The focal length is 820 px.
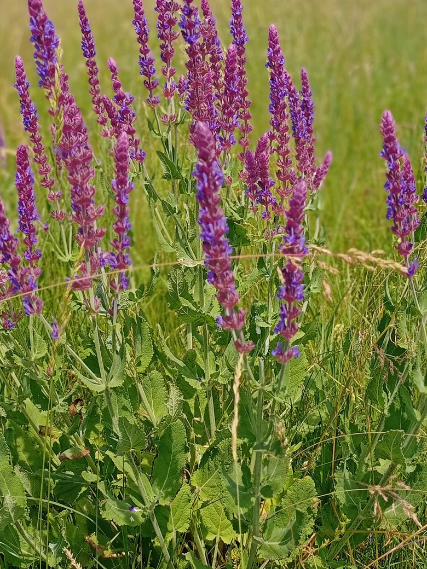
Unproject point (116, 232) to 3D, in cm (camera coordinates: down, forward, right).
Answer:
(-14, 221, -26)

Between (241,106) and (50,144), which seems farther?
(50,144)

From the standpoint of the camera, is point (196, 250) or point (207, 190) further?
point (196, 250)

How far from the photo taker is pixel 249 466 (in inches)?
87.5

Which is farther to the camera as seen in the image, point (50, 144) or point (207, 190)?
point (50, 144)

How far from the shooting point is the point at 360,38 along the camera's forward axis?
6248 mm

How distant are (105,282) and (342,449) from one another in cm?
86

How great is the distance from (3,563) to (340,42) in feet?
15.0

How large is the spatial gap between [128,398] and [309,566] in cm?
69

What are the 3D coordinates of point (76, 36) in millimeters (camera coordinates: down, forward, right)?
(-2206, 7134, -1218)

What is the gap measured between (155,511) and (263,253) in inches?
31.7

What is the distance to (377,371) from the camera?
2.30 metres

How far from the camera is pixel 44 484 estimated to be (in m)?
2.41

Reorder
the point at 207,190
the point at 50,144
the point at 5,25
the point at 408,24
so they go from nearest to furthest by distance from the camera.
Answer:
the point at 207,190, the point at 50,144, the point at 408,24, the point at 5,25

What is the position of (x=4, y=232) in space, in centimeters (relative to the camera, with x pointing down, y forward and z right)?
(-15, 228, -59)

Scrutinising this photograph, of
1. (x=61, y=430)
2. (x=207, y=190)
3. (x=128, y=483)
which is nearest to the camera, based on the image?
(x=207, y=190)

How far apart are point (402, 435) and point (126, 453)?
0.72 m

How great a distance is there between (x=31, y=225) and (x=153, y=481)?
0.79 m

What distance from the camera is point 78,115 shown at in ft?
6.93

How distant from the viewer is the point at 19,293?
198 centimetres

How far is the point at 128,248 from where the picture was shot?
2.26 metres

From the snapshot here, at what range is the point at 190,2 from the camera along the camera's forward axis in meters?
2.37

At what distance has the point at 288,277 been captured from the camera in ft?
6.54
